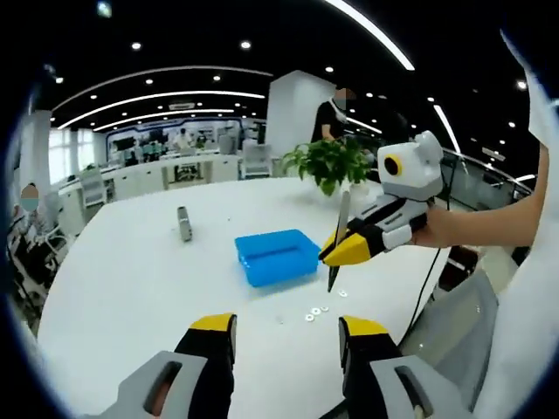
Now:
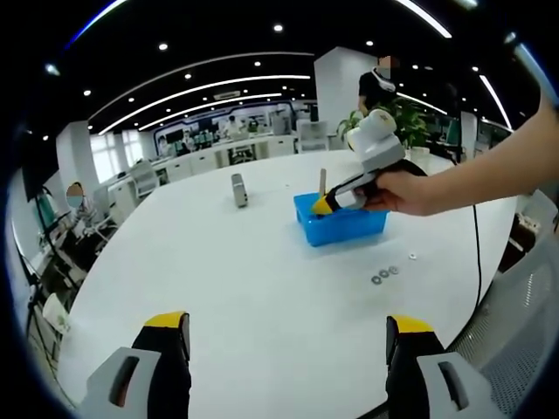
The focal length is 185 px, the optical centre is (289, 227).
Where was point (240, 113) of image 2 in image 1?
[191, 126]
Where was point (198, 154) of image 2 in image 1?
[145, 168]
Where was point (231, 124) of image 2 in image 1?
[180, 137]
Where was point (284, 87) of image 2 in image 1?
[237, 104]
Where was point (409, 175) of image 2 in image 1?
moved
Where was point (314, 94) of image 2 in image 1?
[264, 114]
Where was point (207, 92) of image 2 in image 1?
[164, 101]
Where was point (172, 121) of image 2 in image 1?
[125, 126]
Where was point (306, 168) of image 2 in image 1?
[248, 199]
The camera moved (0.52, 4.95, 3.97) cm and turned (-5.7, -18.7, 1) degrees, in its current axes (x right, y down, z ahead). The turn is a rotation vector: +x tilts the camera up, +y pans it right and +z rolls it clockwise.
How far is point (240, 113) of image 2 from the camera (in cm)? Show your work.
Match in image 1: (191, 126)
Lens distortion: too large to triangulate
Estimated depth ≈ 453.6 cm
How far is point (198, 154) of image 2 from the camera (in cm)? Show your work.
Match in image 1: (145, 168)
Lens distortion: too large to triangulate
Estimated depth ≈ 224.8 cm
